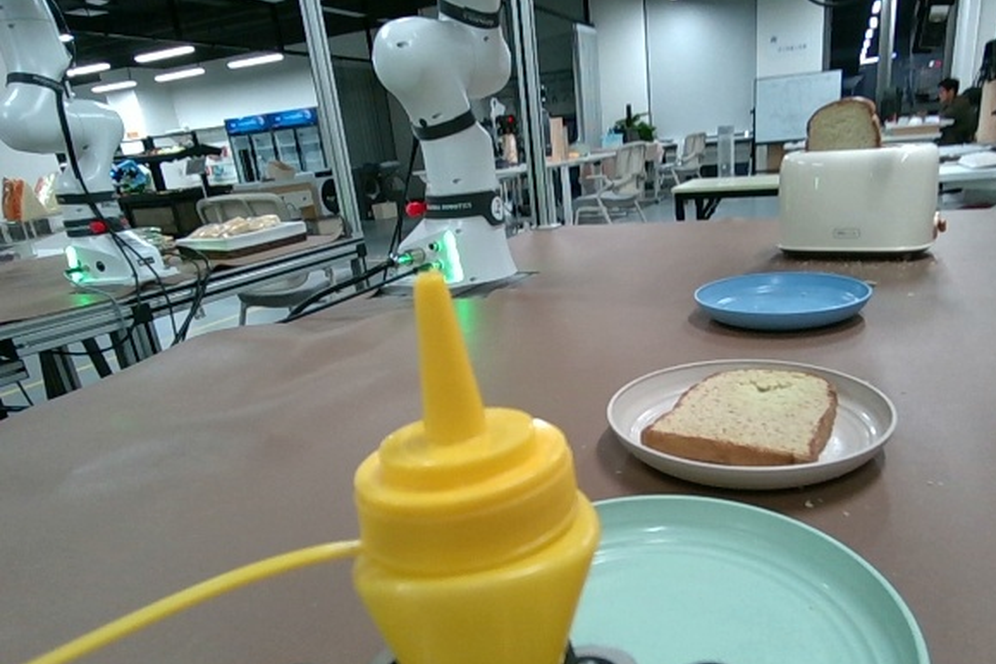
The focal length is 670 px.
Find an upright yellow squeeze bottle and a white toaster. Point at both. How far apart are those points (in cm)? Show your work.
Upright yellow squeeze bottle: at (473, 534), depth ≈ 10.1 cm
White toaster: at (860, 196), depth ≈ 100.6 cm
Difference across the image ≈ 56.4 cm
Depth difference = 100.6 - 10.1 = 90.5 cm
Distance = √(difference across the image² + depth difference²) = √(56.4² + 90.5²) = 106.6 cm
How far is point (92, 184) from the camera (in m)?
1.480
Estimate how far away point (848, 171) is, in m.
1.006
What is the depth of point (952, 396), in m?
0.524
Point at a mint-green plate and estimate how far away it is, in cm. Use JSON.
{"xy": [774, 637], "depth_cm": 28.8}
